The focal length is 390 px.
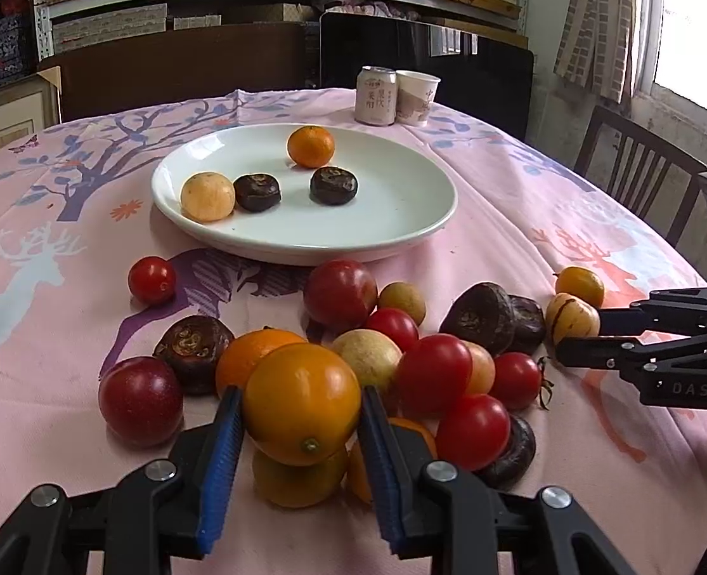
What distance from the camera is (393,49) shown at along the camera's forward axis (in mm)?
1178

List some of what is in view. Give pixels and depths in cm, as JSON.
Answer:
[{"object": "smooth round orange fruit", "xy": [303, 402], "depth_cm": 9.9}]

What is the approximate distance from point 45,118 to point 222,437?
131.0 centimetres

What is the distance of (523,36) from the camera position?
137.7cm

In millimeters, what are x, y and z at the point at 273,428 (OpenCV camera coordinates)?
(-21, 38, 99)

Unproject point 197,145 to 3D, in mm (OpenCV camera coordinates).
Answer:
(-150, -142, 345)

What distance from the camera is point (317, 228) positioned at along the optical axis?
11.61 inches

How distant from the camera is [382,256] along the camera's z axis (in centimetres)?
25.8

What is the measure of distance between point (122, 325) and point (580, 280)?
0.31 metres

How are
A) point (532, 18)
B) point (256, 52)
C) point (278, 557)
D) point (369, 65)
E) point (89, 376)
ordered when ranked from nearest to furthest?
1. point (278, 557)
2. point (89, 376)
3. point (256, 52)
4. point (369, 65)
5. point (532, 18)

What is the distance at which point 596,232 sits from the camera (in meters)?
0.38

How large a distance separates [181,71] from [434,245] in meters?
1.15

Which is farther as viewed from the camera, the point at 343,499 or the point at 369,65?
the point at 369,65

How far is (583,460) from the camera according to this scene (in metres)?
0.16

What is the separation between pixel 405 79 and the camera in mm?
550

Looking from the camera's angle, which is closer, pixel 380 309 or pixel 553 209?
pixel 380 309

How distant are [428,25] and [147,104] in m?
1.01

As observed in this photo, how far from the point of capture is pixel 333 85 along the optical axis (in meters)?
1.19
